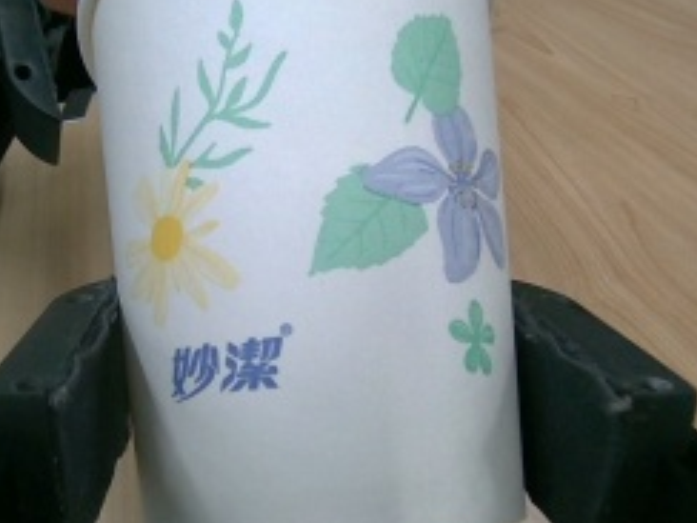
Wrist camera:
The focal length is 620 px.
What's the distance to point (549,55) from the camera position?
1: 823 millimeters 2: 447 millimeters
2
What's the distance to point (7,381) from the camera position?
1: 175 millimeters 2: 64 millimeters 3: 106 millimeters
2
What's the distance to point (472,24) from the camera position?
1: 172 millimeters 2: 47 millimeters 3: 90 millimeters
3
